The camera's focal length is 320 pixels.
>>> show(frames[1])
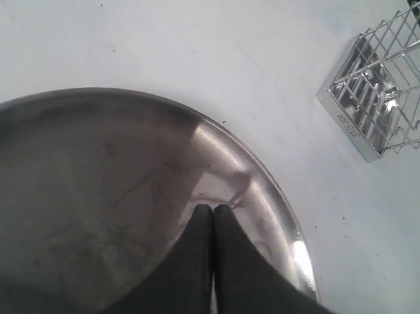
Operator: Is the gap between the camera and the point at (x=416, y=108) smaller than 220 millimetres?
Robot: No
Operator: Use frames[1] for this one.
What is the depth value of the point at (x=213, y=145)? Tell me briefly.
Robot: Somewhere near 248 millimetres.
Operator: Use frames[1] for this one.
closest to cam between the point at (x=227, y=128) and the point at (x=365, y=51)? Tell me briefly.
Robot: the point at (x=227, y=128)
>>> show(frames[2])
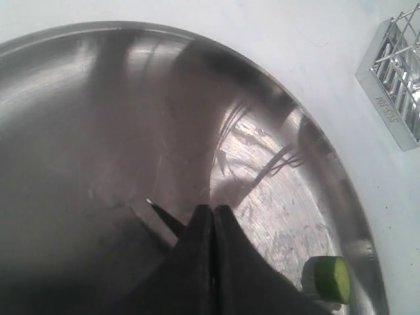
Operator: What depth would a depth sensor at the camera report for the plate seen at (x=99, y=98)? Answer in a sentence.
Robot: The plate seen at (x=99, y=98) sits about 139 millimetres away.
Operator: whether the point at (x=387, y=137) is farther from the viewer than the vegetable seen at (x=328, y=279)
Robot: Yes
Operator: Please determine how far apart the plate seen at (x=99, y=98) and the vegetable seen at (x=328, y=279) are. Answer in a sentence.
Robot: I get 156 millimetres.
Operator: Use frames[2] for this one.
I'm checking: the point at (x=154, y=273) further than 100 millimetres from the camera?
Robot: No
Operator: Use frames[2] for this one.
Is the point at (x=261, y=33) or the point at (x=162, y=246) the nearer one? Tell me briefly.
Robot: the point at (x=162, y=246)
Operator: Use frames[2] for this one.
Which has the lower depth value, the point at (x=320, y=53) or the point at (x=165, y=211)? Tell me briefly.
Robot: The point at (x=165, y=211), by the look of it.
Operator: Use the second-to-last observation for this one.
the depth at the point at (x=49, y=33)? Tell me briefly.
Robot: Close to 222 millimetres.
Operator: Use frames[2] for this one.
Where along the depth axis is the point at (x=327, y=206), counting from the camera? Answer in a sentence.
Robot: It's about 216 millimetres away.
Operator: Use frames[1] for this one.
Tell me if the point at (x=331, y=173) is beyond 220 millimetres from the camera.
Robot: Yes
